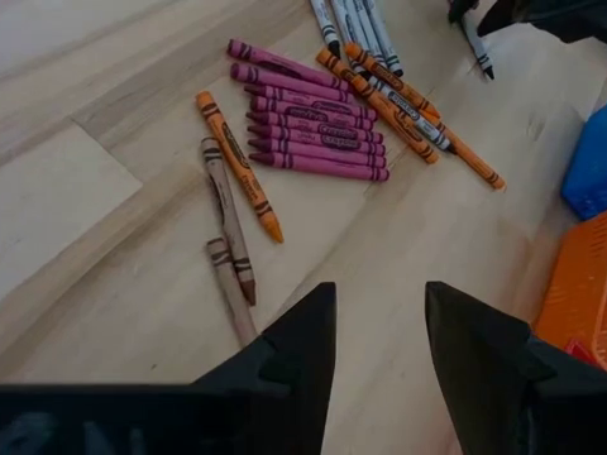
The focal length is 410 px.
Operator: To aim at the orange crayon seen at (400, 120), must I shift up or down in what my camera sees?
Robot: up
Operator: How far forward, along the gripper's axis, is the brown crayon seen at (216, 245) from the tips of the jaws in m?
Robot: 0.097 metres
Operator: Estimate the left/right move needed to align the gripper with the brown crayon seen at (216, 245). (in m)
Robot: left 0.077 metres
Operator: gripper pushed 0.1 metres where it points... still short of the orange crayon seen at (400, 120)?
Robot: yes
Operator: Give the horizontal offset in the image from the fingertips to the orange crayon seen at (400, 120). (in m)
Robot: right 0.026 metres
